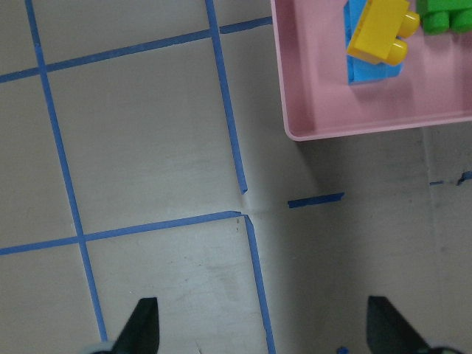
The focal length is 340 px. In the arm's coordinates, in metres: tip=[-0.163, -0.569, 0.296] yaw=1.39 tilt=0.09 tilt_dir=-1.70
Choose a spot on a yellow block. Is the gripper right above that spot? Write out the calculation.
Yellow block: at (386, 20)
Where the gripper would land: (266, 195)
Error right in the image ~ 0.125 m
Error up in the image ~ 0.200 m
Image right, in the arm's axes = (cos(yaw), sin(yaw)) = (cos(1.39), sin(1.39)) = (0.180, 0.984)
Image up, in the arm's axes = (-sin(yaw), cos(yaw)) = (-0.984, 0.180)
Move = error right * image right + error up * image up = 0.125 * (0.180, 0.984) + 0.200 * (-0.984, 0.180) = (-0.174, 0.159) m
Target = tip + move = (-0.163, -0.569) + (-0.174, 0.159) = (-0.337, -0.410) m
Length of the move = sqrt((-0.174)**2 + 0.159**2) = 0.236 m
Lined up (within 0.02 m)? 0.236 >= 0.02, so no
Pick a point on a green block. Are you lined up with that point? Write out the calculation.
Green block: at (441, 15)
Where the gripper would land: (266, 195)
Error right in the image ~ 0.199 m
Error up in the image ~ 0.215 m
Image right, in the arm's axes = (cos(yaw), sin(yaw)) = (cos(1.39), sin(1.39)) = (0.180, 0.984)
Image up, in the arm's axes = (-sin(yaw), cos(yaw)) = (-0.984, 0.180)
Move = error right * image right + error up * image up = 0.199 * (0.180, 0.984) + 0.215 * (-0.984, 0.180) = (-0.176, 0.235) m
Target = tip + move = (-0.163, -0.569) + (-0.176, 0.235) = (-0.339, -0.334) m
Length of the move = sqrt((-0.176)**2 + 0.235**2) = 0.294 m
Lined up (within 0.02 m)? 0.294 >= 0.02, so no
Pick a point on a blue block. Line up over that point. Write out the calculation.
Blue block: at (363, 71)
Where the gripper would land: (266, 195)
Error right in the image ~ 0.112 m
Error up in the image ~ 0.154 m
Image right, in the arm's axes = (cos(yaw), sin(yaw)) = (cos(1.39), sin(1.39)) = (0.180, 0.984)
Image up, in the arm's axes = (-sin(yaw), cos(yaw)) = (-0.984, 0.180)
Move = error right * image right + error up * image up = 0.112 * (0.180, 0.984) + 0.154 * (-0.984, 0.180) = (-0.131, 0.138) m
Target = tip + move = (-0.163, -0.569) + (-0.131, 0.138) = (-0.294, -0.431) m
Length of the move = sqrt((-0.131)**2 + 0.138**2) = 0.190 m
Lined up to begin with (within 0.02 m)? 0.190 >= 0.02, so no
